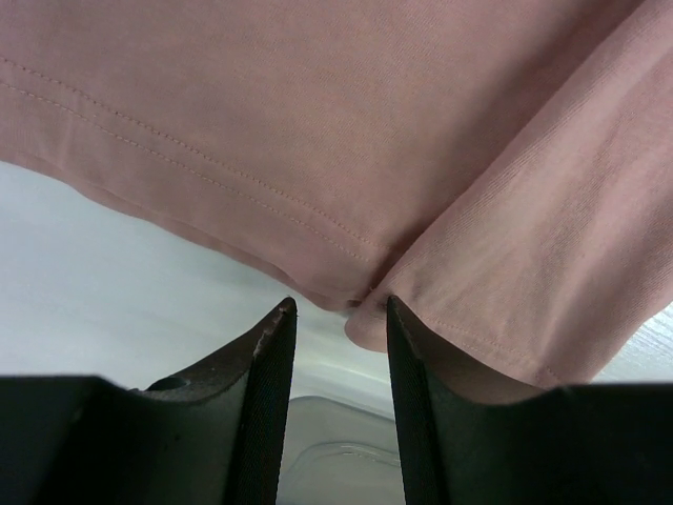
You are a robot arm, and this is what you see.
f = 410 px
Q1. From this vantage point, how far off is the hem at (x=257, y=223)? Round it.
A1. Its depth is about 15cm.

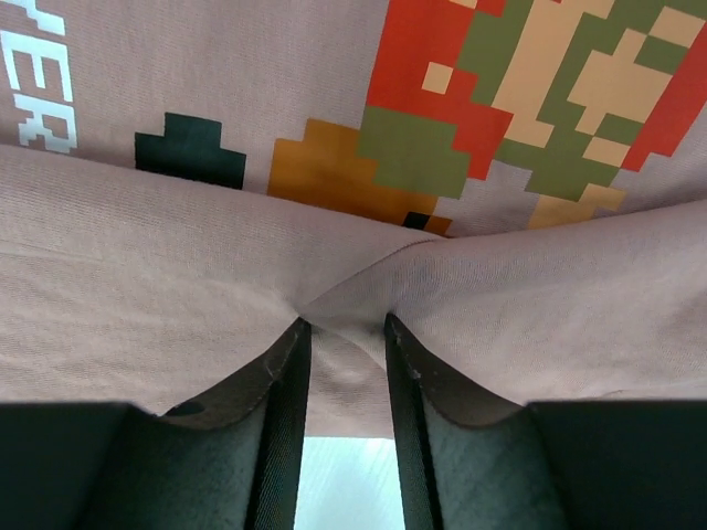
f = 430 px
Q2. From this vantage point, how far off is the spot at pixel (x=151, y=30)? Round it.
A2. Its depth is about 10cm.

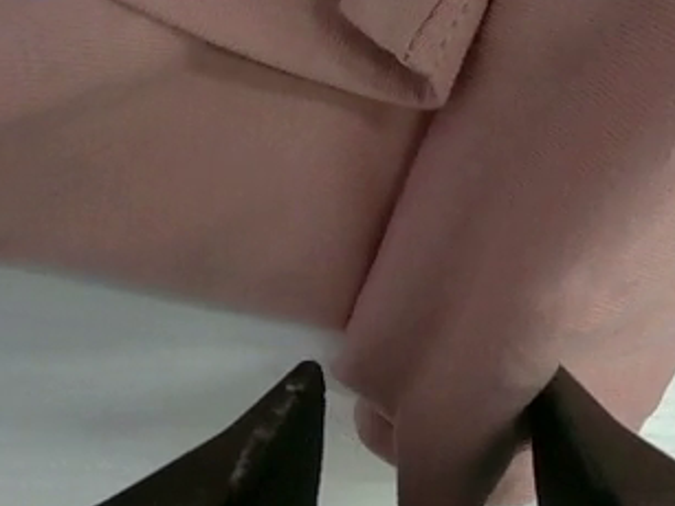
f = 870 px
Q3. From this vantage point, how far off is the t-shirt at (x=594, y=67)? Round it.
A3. Its depth is about 11cm.

